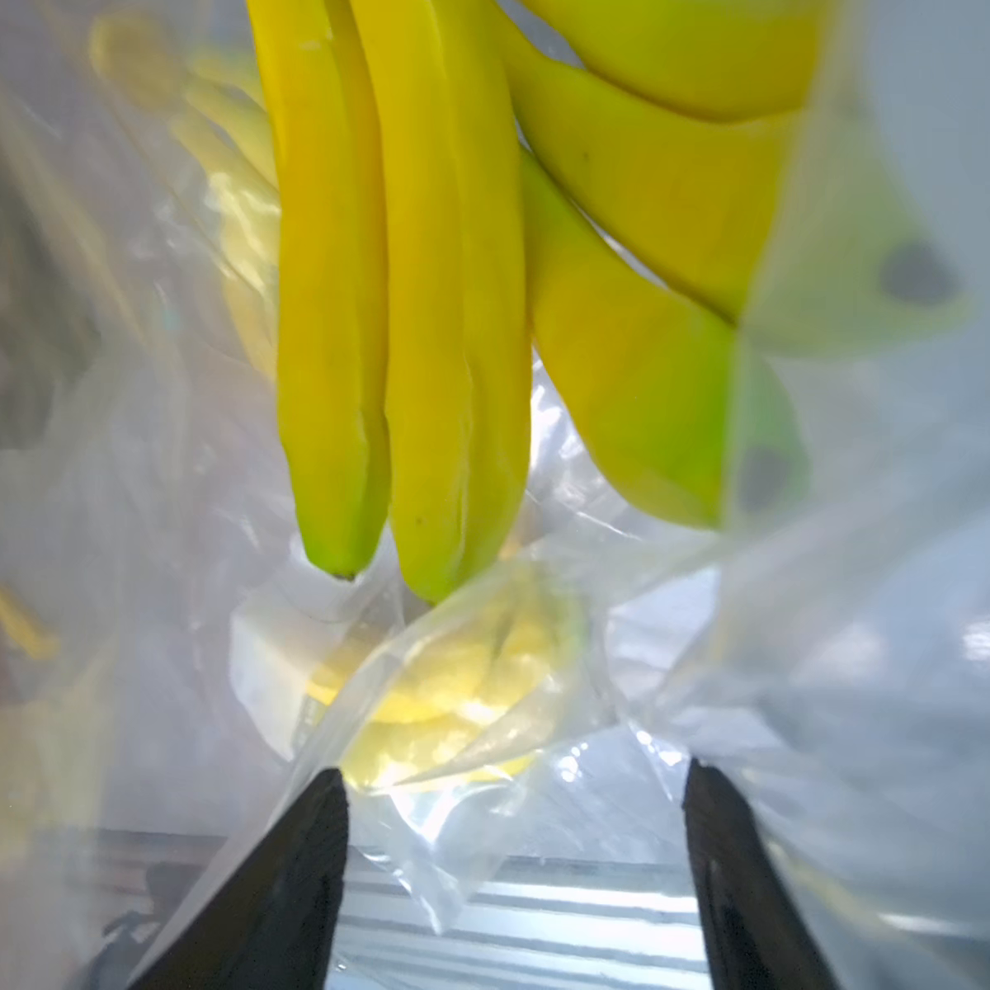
Ignoring sideways offset, the banana at <450, 146> is ahead of the fingertips along the approach axis by 0.075 m.
The horizontal offset in the image from the tool tip to the banana at <450, 146> is 0.016 m to the left.
